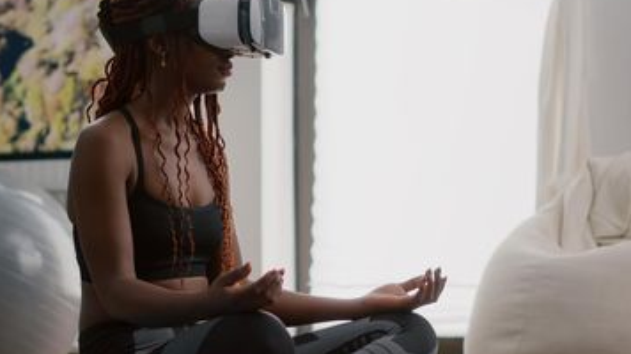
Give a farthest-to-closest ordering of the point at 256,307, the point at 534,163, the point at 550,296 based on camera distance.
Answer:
the point at 534,163, the point at 550,296, the point at 256,307

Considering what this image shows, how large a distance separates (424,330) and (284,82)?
2956 millimetres

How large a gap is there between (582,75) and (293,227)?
1192mm

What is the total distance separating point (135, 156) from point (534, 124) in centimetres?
293

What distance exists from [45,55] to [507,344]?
219cm

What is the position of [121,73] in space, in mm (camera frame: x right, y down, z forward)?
(-330, -176, 2903)

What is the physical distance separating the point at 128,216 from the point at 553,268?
186 centimetres

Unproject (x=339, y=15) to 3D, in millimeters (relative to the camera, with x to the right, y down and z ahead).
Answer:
(81, -552, 5829)

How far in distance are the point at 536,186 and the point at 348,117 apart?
2.52 feet

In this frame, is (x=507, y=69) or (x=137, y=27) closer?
(x=137, y=27)

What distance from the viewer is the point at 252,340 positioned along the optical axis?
260 centimetres

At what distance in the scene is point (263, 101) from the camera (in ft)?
18.8

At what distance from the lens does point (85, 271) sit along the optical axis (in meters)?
2.80

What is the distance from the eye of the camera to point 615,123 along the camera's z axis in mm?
5199

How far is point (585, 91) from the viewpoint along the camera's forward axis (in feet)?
17.1

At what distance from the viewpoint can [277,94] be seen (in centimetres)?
583

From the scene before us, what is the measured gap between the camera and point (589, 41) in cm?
524

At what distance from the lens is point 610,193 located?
4.84 m

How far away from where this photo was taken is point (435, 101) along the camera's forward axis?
5666mm

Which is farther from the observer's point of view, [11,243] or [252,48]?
[11,243]

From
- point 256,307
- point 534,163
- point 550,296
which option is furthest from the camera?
point 534,163

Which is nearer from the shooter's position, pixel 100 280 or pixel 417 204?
pixel 100 280

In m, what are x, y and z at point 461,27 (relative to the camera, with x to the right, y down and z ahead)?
(0.48, -0.49, 5.64)
